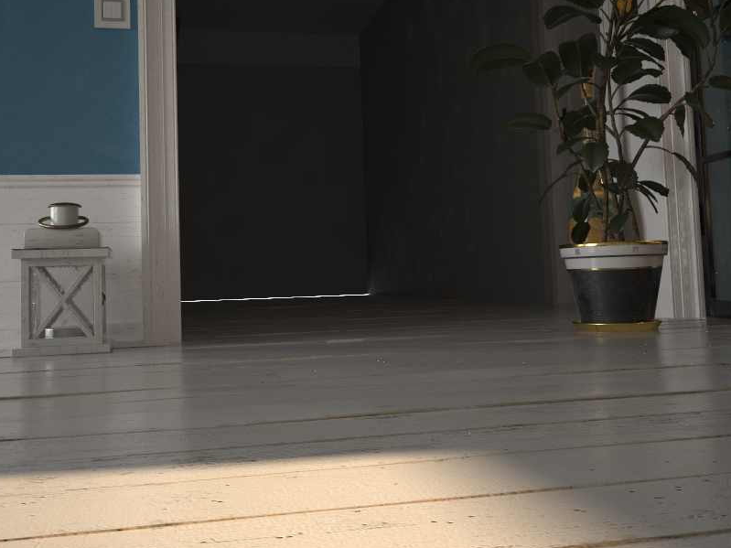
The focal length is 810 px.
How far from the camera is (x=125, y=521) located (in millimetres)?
726

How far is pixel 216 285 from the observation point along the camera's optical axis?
8.83 metres

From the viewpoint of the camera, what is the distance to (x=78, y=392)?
161 cm

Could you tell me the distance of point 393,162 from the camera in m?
8.01

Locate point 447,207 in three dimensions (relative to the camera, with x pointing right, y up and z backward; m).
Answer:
(0.67, 0.54, -6.55)

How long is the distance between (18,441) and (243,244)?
7.86 metres

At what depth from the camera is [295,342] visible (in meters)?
2.65

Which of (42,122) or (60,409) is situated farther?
(42,122)

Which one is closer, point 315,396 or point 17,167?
point 315,396

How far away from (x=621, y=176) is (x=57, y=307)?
185cm

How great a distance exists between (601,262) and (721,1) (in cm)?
129

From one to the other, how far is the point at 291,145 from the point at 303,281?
1.54 m

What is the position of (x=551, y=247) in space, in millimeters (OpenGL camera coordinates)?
(1124, 163, -4941)

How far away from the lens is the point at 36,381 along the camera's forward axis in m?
1.80

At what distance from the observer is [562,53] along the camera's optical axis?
2812 millimetres

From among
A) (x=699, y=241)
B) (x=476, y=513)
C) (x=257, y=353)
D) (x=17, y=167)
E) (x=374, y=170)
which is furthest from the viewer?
(x=374, y=170)

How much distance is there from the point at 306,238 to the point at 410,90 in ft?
7.81

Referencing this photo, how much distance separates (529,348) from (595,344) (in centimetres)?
19

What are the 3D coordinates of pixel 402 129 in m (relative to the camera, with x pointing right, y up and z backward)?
(0.35, 1.39, -7.70)

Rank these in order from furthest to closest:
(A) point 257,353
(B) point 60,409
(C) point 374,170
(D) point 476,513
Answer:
(C) point 374,170, (A) point 257,353, (B) point 60,409, (D) point 476,513

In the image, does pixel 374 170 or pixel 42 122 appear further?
pixel 374 170

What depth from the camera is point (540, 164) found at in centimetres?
494

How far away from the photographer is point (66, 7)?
110 inches
